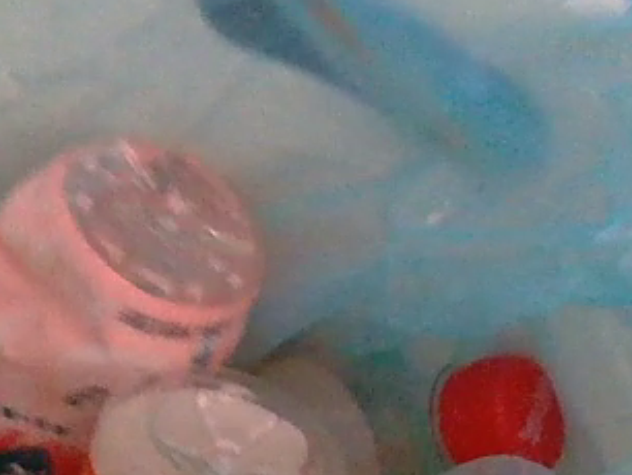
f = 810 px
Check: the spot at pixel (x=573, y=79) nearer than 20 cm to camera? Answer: yep
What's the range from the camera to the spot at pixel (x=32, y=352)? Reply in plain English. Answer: Measured from the camera, the spot at pixel (x=32, y=352) is 18.8 cm away.
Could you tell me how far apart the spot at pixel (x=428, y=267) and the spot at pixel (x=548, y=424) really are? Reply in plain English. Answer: Between the spot at pixel (x=428, y=267) and the spot at pixel (x=548, y=424), the distance is 4.4 cm.
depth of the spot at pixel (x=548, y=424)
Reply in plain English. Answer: The spot at pixel (x=548, y=424) appears at a camera distance of 17.6 cm.
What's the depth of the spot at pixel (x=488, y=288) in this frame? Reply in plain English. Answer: Measured from the camera, the spot at pixel (x=488, y=288) is 17.1 cm away.
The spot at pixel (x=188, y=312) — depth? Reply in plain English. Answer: The estimated depth of the spot at pixel (x=188, y=312) from the camera is 18.7 cm.
